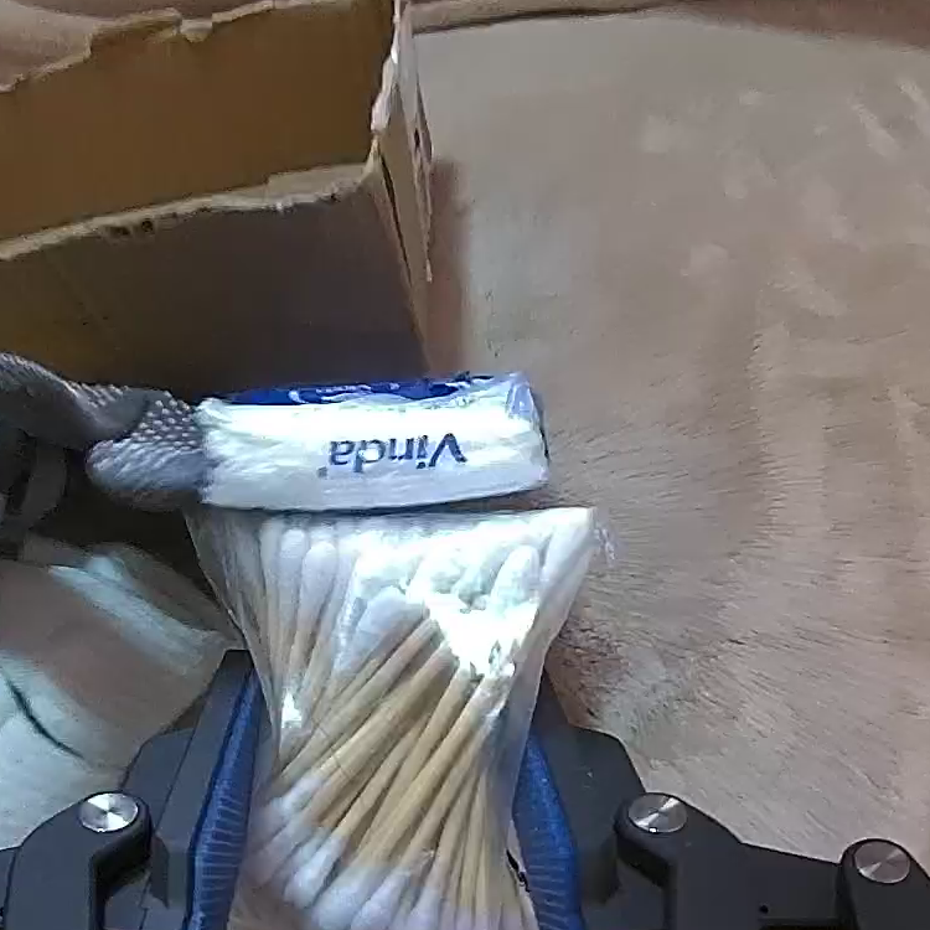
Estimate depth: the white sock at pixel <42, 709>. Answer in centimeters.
14.0 cm.
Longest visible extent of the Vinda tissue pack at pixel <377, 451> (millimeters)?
Around 53 mm, longest side.
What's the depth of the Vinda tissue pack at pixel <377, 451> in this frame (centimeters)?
The depth is 11.6 cm.
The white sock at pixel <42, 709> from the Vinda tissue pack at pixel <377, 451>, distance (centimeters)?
The distance is about 8.9 cm.
